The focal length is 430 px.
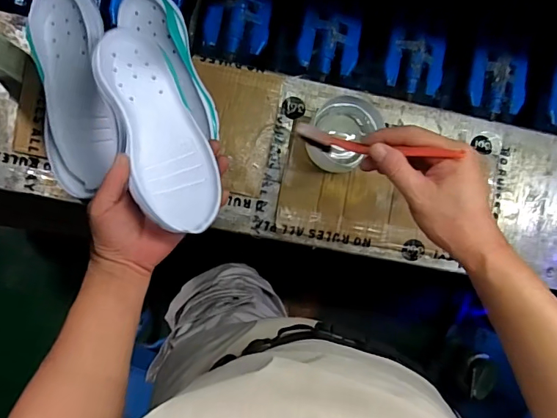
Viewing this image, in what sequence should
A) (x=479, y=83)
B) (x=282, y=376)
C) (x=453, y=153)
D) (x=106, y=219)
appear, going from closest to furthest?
(x=282, y=376) < (x=453, y=153) < (x=106, y=219) < (x=479, y=83)

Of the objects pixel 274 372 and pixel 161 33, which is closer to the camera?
pixel 274 372

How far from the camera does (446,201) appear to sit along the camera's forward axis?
34.7 cm

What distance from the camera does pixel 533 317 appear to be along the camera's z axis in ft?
1.065

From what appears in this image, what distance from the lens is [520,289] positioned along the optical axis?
330 millimetres

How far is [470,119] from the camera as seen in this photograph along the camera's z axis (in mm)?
631

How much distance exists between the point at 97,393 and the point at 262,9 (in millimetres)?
544

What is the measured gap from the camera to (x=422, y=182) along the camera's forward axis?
35.4 centimetres

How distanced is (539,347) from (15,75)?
646mm

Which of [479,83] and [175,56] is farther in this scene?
[479,83]

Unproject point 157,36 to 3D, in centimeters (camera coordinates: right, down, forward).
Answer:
(-15.0, -21.6, 54.0)

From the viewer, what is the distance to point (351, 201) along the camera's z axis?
61.6 centimetres

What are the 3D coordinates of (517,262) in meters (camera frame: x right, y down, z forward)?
(0.192, 0.042, 0.341)

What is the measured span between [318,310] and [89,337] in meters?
1.109

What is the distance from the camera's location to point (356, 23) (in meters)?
0.649

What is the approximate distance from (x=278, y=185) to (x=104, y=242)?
25.1 cm

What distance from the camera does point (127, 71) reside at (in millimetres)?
476

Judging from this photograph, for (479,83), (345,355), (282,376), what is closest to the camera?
(282,376)

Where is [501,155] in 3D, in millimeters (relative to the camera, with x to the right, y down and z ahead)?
(336, -82, 634)

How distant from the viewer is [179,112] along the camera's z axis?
0.482m

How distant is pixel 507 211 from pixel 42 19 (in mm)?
674

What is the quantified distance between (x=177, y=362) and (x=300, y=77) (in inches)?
16.54

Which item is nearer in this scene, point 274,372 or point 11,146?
point 274,372
